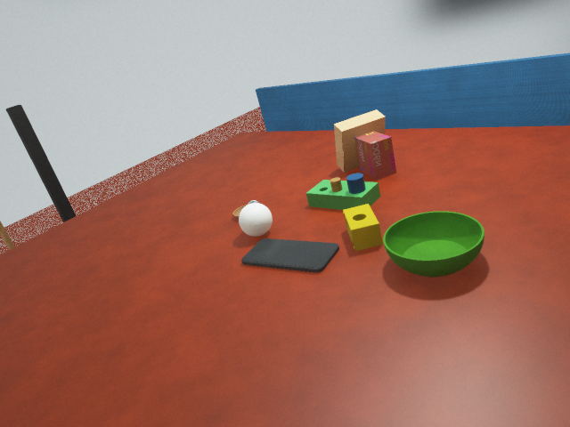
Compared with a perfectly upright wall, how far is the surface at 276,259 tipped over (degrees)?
around 89 degrees
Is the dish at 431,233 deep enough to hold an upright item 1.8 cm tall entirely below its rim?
yes
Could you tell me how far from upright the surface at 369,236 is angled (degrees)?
around 0 degrees
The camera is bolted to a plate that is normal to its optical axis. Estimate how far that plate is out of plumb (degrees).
around 24 degrees
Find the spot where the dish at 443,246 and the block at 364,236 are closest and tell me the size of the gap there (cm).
around 2.4 cm
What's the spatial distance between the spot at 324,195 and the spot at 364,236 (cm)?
around 17.1 cm
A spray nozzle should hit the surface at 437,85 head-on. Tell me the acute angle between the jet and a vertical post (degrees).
around 90 degrees
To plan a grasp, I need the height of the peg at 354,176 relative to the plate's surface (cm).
around 2.6 cm
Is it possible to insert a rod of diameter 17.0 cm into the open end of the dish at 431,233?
no
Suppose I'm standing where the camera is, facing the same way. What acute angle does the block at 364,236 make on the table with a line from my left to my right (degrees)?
around 87 degrees
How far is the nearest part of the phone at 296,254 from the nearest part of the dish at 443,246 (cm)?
around 8.3 cm
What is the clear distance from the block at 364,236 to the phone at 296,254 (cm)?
around 2.1 cm
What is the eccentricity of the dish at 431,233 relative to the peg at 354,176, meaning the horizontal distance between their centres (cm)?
around 22.5 cm
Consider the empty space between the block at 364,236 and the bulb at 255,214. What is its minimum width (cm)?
around 12.7 cm
